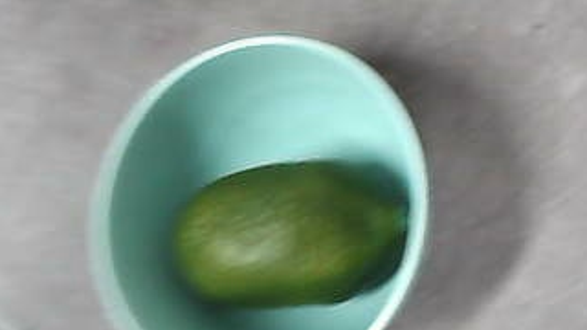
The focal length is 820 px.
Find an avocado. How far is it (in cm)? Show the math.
Position in the image: (285, 231)
Edge pixels: (284, 163), (295, 307)
Size in pixels = √((295 − 284)² + (307 − 163)²) = 144 px
Physical size ≈ 5.2 cm
Distance from the camera = focal length × physical size / size in pixels = 820 × 5.2 / 144 = 29.6 cm
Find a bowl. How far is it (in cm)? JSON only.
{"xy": [252, 88], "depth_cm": 30.6}
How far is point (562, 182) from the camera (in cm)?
29.5
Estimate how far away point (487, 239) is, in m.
0.302
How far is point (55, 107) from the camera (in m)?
0.384
